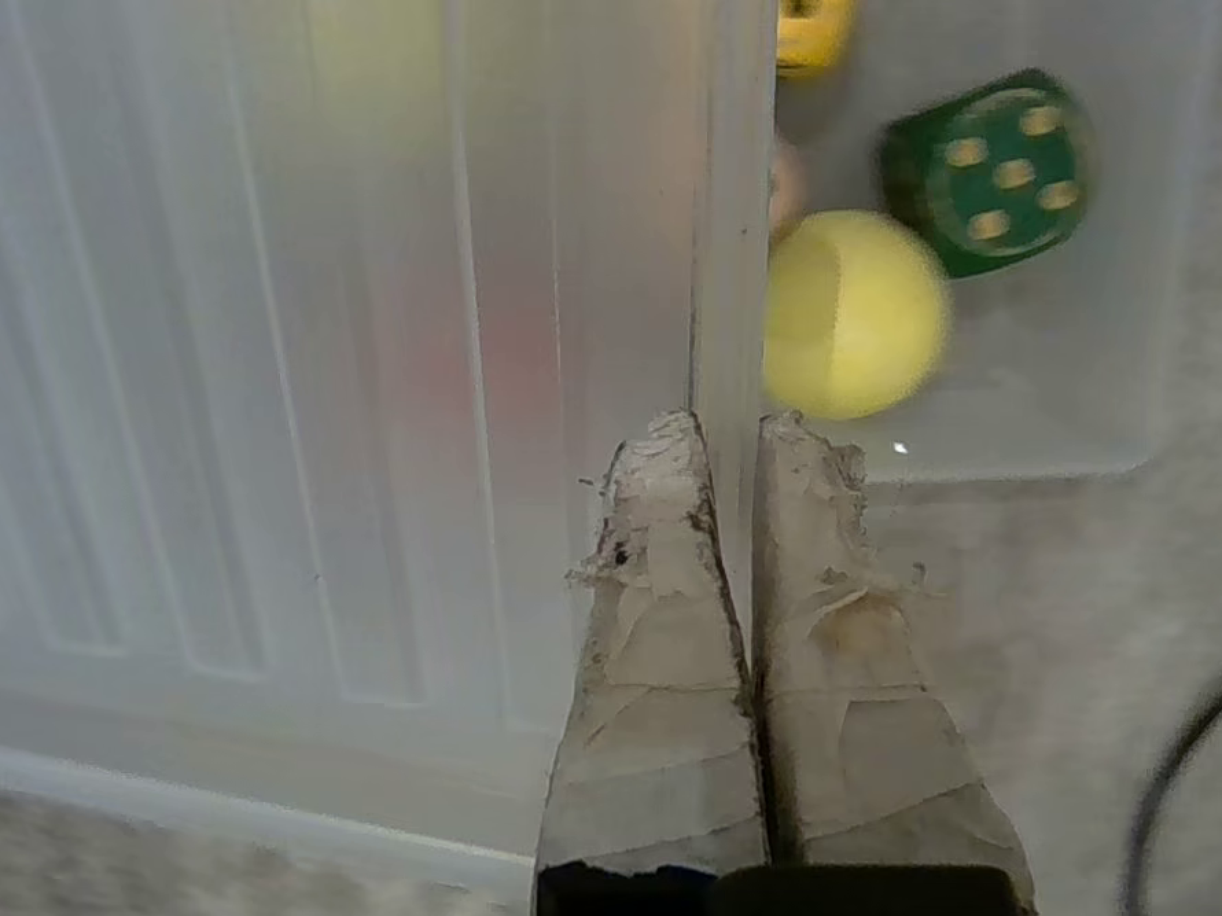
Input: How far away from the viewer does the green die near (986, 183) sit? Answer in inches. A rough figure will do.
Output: Depth: 11 inches.
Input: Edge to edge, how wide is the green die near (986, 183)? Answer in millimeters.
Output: It's about 64 millimeters across.
